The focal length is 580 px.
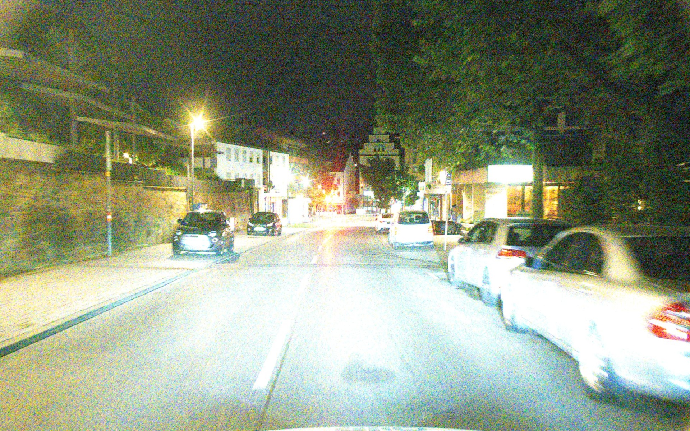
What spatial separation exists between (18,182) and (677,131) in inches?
539

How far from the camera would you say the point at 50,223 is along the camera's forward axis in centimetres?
1475

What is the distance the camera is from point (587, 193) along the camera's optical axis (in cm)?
1570

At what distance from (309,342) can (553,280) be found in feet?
9.38

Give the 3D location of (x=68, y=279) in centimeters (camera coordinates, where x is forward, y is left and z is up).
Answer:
(1263, 614, -140)

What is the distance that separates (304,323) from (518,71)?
8132 mm

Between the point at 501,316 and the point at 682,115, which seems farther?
the point at 682,115

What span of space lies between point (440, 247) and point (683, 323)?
69.6ft

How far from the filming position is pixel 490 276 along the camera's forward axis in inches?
386

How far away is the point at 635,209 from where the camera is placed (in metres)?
13.3

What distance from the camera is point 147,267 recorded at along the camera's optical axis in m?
15.8

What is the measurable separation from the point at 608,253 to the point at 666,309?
1.15 meters

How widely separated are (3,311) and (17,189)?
533cm

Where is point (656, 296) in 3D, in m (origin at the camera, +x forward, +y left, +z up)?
(4.17, -2.20, -0.58)

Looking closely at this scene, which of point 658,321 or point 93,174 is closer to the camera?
point 658,321

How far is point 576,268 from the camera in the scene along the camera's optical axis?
5.85 meters

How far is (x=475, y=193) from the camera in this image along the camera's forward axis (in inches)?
1235

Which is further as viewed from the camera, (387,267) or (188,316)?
(387,267)

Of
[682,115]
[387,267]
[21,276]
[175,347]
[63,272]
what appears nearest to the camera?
[175,347]

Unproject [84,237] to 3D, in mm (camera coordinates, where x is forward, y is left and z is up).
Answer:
(17031, 7821, -718)

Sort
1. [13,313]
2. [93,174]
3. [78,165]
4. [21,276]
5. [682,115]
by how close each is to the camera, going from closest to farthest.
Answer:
[13,313] → [682,115] → [21,276] → [78,165] → [93,174]

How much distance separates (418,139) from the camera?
23.6 meters

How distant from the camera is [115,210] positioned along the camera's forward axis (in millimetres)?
20079
